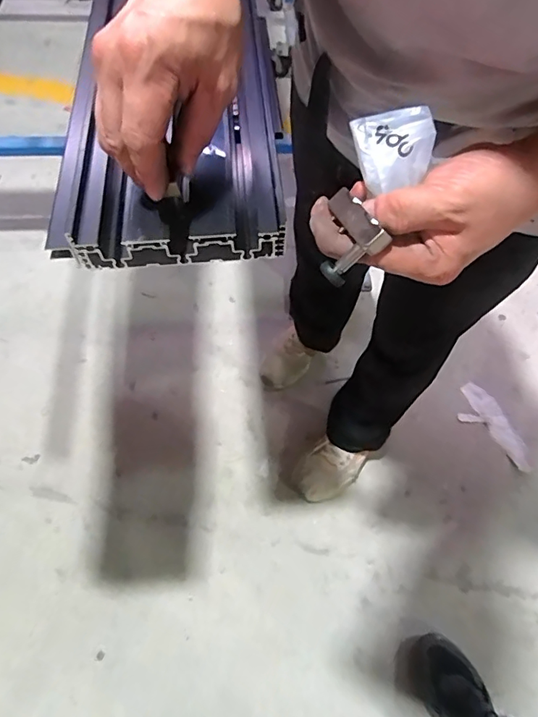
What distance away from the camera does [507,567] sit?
1089 mm

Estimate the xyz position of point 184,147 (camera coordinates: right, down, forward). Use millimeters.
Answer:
(-55, -138, 305)

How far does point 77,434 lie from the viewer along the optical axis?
3.874ft

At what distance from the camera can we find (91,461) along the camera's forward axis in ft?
3.777

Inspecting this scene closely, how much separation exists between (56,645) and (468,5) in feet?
3.802

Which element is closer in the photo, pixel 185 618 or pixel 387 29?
pixel 387 29

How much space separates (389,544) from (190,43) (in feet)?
3.478

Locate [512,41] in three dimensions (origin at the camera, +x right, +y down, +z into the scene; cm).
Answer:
(13.1, -17.1, 23.9)

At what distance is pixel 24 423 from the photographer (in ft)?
4.068

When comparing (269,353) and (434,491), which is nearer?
(434,491)

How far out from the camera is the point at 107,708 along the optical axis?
962 millimetres

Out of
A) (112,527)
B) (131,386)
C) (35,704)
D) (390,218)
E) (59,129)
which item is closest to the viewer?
(390,218)

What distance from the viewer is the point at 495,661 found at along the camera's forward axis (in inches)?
40.49

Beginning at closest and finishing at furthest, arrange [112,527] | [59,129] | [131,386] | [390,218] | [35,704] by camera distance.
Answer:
[390,218], [35,704], [112,527], [131,386], [59,129]

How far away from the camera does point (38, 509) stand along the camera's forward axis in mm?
1122

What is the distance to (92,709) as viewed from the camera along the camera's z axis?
95.7 cm

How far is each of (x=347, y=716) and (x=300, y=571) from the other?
250 mm

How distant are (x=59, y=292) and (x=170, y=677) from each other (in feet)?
3.212

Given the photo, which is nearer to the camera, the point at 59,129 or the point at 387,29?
the point at 387,29

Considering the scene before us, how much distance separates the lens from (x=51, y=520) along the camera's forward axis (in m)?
1.118

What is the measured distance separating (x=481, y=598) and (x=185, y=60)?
3.951ft

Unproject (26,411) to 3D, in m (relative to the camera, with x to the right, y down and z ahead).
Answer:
(-0.604, 0.124, 1.255)

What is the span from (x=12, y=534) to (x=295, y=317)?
78.0 cm
